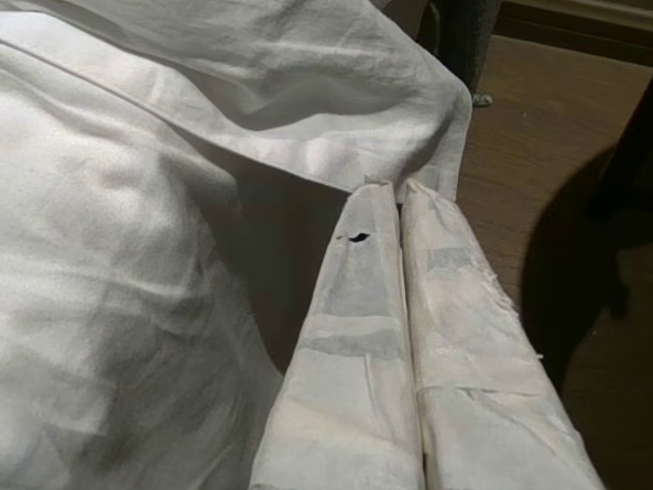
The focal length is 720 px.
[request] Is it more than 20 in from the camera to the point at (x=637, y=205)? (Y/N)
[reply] Y
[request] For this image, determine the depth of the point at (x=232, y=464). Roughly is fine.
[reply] The point at (x=232, y=464) sits about 27 cm away.
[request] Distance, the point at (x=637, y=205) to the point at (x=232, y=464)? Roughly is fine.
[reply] Just about 63 cm.
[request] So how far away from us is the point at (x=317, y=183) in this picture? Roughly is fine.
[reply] About 24 cm from the camera.
